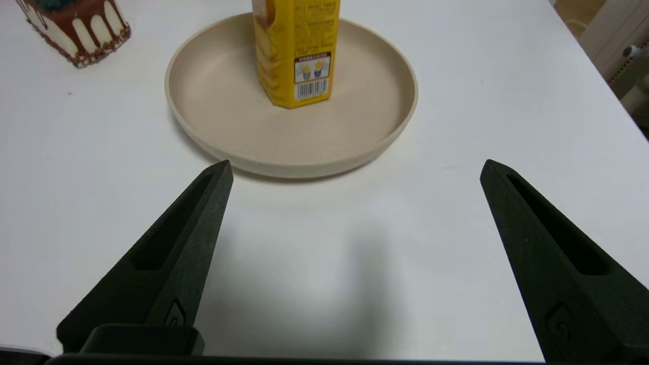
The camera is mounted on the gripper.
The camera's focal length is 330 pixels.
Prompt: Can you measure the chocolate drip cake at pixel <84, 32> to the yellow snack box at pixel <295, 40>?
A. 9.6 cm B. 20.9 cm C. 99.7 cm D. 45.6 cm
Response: B

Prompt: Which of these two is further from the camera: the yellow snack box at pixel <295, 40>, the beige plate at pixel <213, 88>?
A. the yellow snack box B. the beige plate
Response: B

